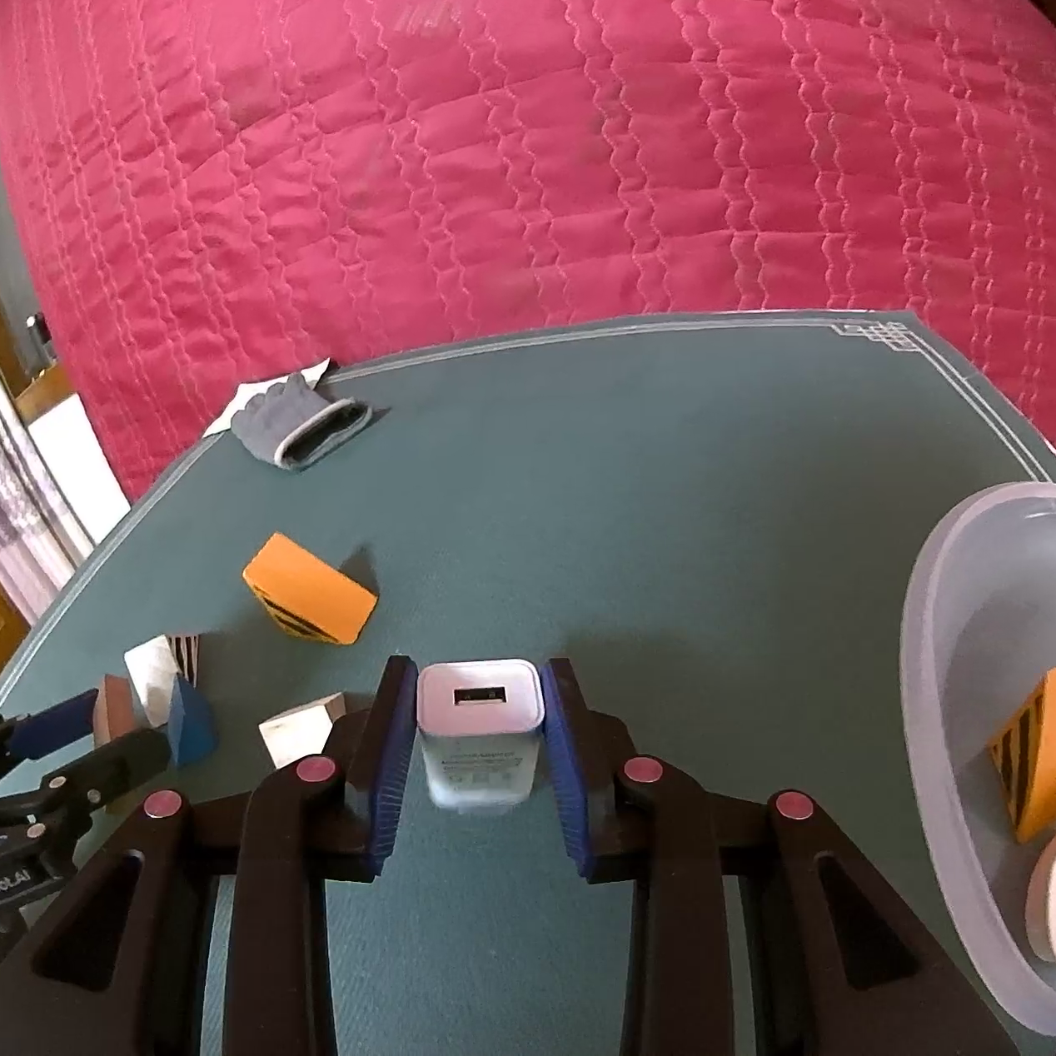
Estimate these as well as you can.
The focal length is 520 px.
Suppose the robot picks up the white block located at 296,734, then the white power adapter. Which way does its hand move between the picks, right or left? right
Would the white block located at 296,734 need a longer hook than the white power adapter to pull it in to the camera? yes
Does a rightward nudge carry the white block located at 296,734 toward the centre or away from the centre of the image? toward the centre
